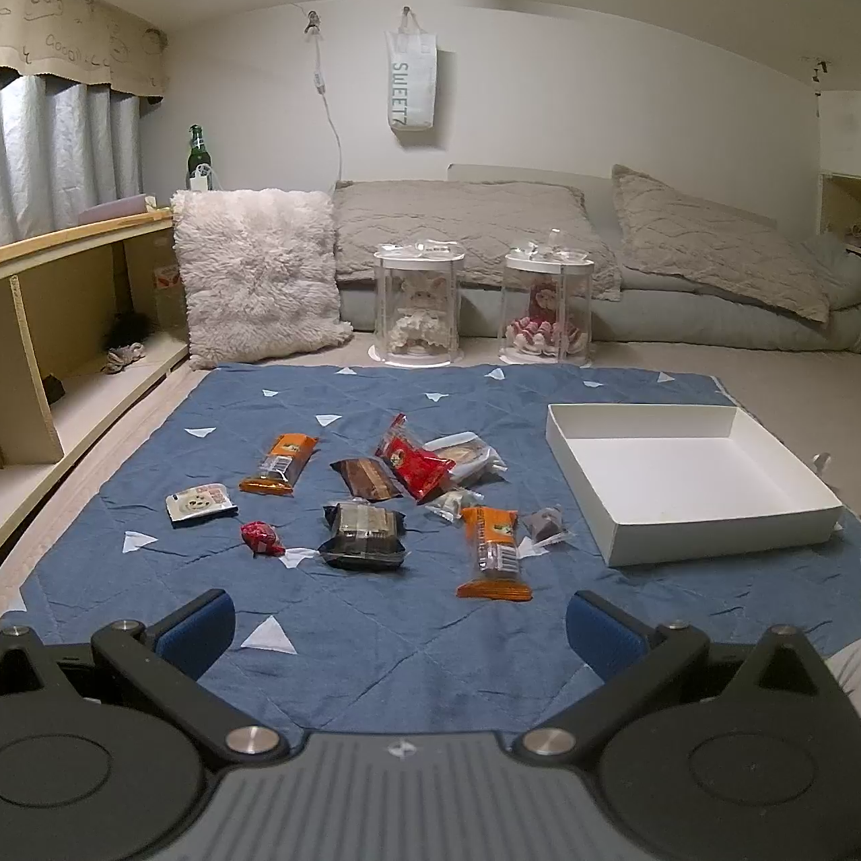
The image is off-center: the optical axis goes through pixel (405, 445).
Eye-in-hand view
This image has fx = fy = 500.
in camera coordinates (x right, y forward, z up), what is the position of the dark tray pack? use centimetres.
(-3.3, 44.1, -5.3)
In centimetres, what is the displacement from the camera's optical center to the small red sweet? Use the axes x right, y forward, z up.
(-12.8, 44.8, -5.7)
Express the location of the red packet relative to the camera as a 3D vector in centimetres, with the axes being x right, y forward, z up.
(1.6, 58.2, 2.3)
